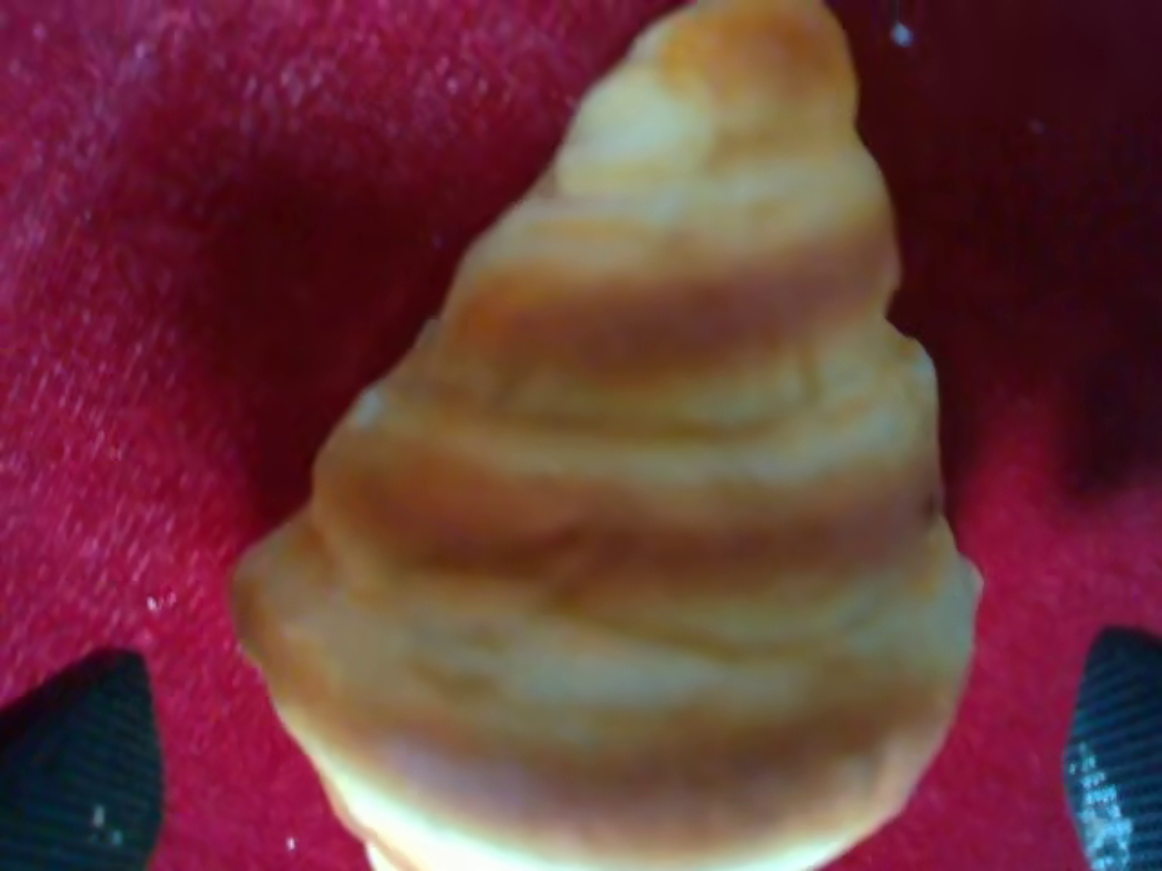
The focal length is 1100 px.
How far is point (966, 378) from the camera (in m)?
0.14
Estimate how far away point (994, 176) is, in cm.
12.9
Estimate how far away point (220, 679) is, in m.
0.16
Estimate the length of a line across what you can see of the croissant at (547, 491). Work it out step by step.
True size ≈ 8.0 cm
Endpoints: (234, 574), (936, 388)
Apparent size = √((936 − 234)² + (574 − 388)²) = 726 px
